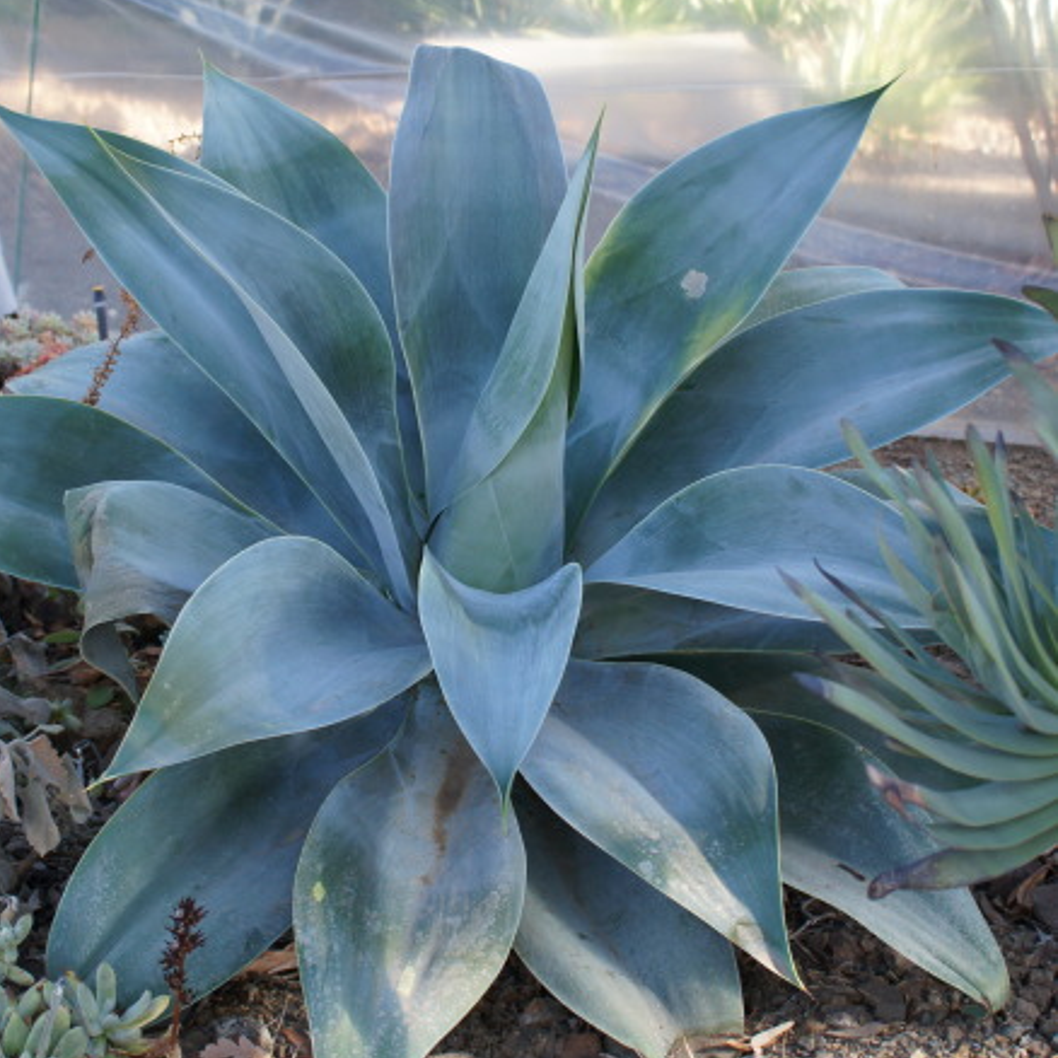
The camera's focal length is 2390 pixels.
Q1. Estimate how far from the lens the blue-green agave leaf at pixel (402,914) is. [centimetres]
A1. 137.3 cm

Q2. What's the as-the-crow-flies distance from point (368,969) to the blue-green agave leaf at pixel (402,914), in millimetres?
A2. 42 mm

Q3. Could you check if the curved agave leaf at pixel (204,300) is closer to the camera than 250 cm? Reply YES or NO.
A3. YES

